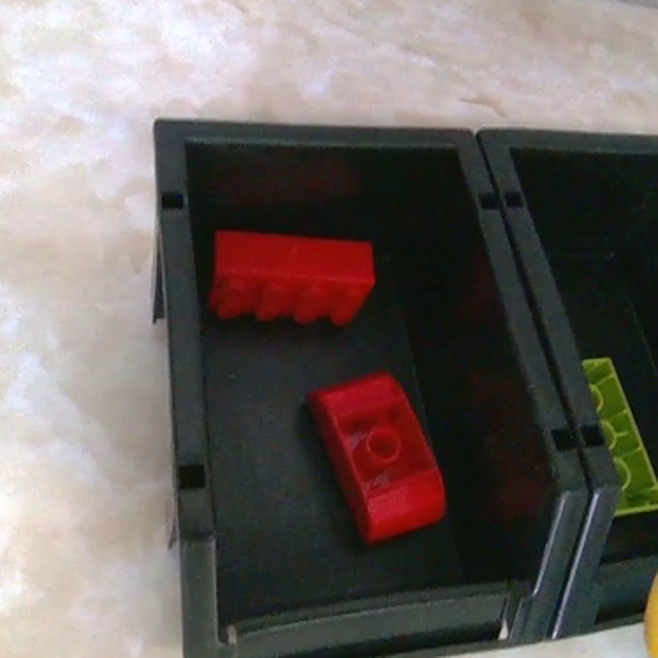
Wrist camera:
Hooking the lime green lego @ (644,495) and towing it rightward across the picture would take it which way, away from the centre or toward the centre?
Away from the centre.
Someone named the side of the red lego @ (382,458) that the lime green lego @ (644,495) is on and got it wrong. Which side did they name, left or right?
Left.
